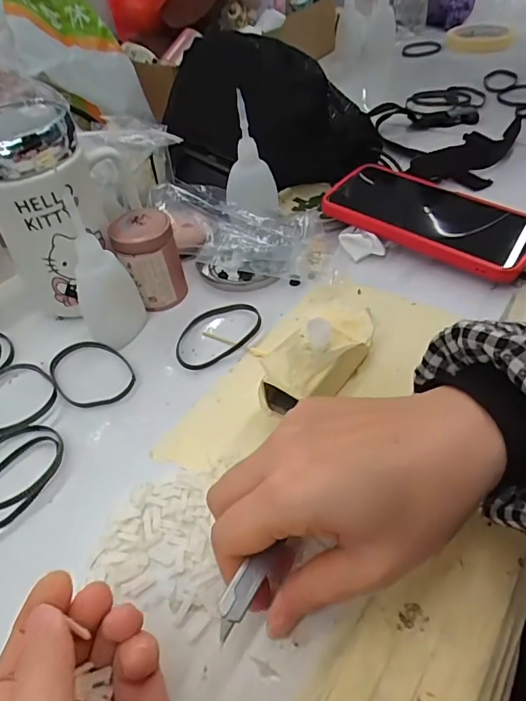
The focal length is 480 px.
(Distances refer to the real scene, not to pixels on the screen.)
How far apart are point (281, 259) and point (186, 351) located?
106mm

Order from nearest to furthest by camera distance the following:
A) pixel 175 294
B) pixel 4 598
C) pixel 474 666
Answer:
pixel 474 666 < pixel 4 598 < pixel 175 294

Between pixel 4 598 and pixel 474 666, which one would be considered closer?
pixel 474 666

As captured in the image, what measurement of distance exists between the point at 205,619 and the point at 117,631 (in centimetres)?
5.6

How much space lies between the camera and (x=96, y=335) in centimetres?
34.9

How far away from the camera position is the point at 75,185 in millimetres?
320

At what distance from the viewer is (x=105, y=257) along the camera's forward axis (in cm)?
32.8

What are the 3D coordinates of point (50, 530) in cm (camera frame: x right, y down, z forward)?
(-11.4, 9.6, 25.9)

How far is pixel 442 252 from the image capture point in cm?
36.5

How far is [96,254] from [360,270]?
200mm

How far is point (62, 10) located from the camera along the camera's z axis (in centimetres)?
46.4

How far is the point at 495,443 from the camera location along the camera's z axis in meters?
0.186

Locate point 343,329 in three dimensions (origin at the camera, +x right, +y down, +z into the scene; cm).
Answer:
(4.9, -1.3, 29.7)

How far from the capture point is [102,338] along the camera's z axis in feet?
1.143

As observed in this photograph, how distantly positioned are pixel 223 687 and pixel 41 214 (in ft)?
0.936

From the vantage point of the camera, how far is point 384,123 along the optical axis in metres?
0.562

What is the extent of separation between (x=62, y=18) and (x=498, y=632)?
0.588 m

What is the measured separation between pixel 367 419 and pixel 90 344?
0.228 meters

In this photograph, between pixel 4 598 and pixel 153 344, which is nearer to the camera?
pixel 4 598

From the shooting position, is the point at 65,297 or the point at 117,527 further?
the point at 65,297

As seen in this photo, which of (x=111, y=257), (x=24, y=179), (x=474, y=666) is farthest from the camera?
(x=111, y=257)

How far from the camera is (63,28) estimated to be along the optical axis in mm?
465

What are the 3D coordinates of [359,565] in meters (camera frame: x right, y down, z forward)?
(0.039, 0.086, 0.193)
